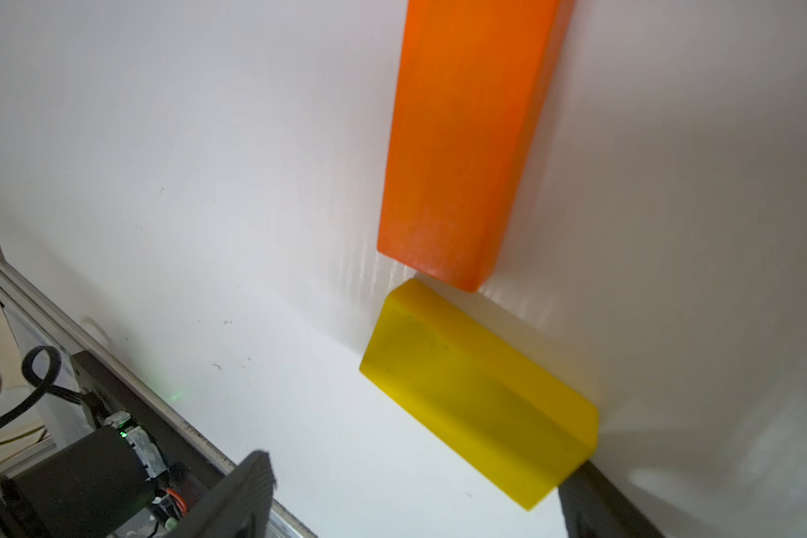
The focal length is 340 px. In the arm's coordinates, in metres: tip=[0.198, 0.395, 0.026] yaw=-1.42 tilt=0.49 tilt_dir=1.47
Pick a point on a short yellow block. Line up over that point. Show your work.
Short yellow block: at (477, 389)
Where the gripper would land: (436, 432)
Error right in the picture ≈ 0.017 m
Error up in the picture ≈ 0.030 m
Picture right, in the arm's axes = (cos(yaw), sin(yaw)) = (cos(-1.42), sin(-1.42)) = (0.150, -0.989)
Picture up, in the arm's axes = (-sin(yaw), cos(yaw)) = (0.989, 0.150)
Move = error right × picture right + error up × picture up = 0.017 × (0.150, -0.989) + 0.030 × (0.989, 0.150) = (0.032, -0.012) m
New position = tip + move = (0.198, 0.395) + (0.032, -0.012) = (0.230, 0.383) m
Length of the move = √(0.032² + (-0.012)²) = 0.034 m
Lined up before the move (within 0.02 m)? 0.034 ≥ 0.02, so no
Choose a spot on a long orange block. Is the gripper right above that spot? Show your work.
Long orange block: at (461, 135)
Where the gripper would land: (436, 432)
Error right in the picture ≈ 0.009 m
Error up in the picture ≈ 0.085 m
Picture right, in the arm's axes = (cos(yaw), sin(yaw)) = (cos(-1.42), sin(-1.42)) = (0.150, -0.989)
Picture up, in the arm's axes = (-sin(yaw), cos(yaw)) = (0.989, 0.150)
Move = error right × picture right + error up × picture up = 0.009 × (0.150, -0.989) + 0.085 × (0.989, 0.150) = (0.085, 0.004) m
New position = tip + move = (0.198, 0.395) + (0.085, 0.004) = (0.283, 0.399) m
Length of the move = √(0.085² + 0.004²) = 0.085 m
Lined up (within 0.02 m)? 0.085 ≥ 0.02, so no
